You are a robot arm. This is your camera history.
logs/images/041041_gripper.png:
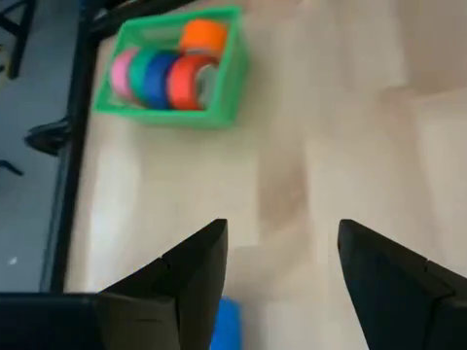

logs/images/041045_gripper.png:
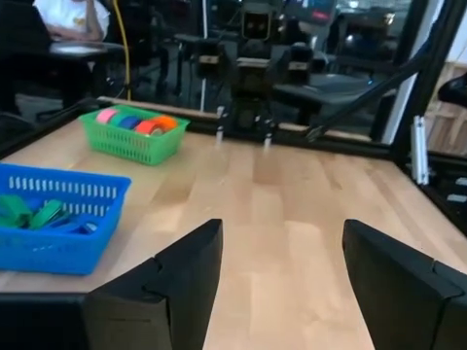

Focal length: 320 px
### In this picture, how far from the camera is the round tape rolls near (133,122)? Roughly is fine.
535 mm

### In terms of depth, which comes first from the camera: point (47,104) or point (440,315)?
point (440,315)

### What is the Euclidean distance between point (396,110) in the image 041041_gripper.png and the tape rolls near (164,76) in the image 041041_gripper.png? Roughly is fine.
206 mm

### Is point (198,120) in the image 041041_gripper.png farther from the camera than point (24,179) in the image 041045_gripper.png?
no

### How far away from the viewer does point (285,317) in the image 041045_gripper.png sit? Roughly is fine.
288 mm

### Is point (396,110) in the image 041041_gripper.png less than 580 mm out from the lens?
yes

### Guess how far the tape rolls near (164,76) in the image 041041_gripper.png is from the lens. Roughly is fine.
297 mm

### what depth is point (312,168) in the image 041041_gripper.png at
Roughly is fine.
270 mm

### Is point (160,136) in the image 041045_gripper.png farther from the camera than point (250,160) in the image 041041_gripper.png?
yes

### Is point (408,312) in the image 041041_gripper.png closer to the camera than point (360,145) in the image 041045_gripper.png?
yes

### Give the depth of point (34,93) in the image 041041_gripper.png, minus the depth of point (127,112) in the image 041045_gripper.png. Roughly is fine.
1535 mm

